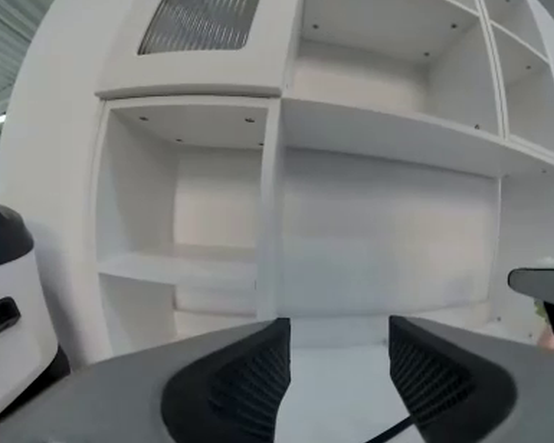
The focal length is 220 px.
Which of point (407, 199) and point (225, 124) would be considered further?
point (407, 199)

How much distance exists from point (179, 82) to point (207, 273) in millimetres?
267

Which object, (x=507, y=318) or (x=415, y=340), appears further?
(x=507, y=318)

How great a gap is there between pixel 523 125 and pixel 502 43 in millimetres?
263

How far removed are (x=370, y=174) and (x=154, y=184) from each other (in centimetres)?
50.5

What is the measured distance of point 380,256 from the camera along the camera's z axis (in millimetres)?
518

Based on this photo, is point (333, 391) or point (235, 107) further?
point (333, 391)

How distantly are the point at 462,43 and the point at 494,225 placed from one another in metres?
0.568

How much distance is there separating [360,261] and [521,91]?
0.742 meters

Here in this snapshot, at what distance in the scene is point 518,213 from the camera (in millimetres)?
384

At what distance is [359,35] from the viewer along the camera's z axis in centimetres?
43.4

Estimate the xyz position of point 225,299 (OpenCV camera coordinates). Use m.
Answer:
(-0.136, 0.196, 0.557)

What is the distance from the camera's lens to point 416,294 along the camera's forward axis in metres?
0.509

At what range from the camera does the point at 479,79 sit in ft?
0.885

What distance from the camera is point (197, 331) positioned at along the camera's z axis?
557 mm

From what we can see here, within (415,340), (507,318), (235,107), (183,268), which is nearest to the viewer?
(415,340)

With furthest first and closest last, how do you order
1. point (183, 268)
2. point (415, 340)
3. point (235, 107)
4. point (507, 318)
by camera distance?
point (507, 318)
point (183, 268)
point (235, 107)
point (415, 340)

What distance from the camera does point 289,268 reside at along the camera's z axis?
1.779 feet

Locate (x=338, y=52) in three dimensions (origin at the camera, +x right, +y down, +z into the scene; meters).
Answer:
(0.142, -0.475, 0.495)

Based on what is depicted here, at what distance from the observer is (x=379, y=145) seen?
1.342 feet

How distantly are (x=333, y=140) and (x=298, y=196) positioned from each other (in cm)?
16.4

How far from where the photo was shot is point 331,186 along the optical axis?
0.524 m

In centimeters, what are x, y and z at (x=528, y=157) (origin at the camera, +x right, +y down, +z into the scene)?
(50.7, -13.6, 24.2)
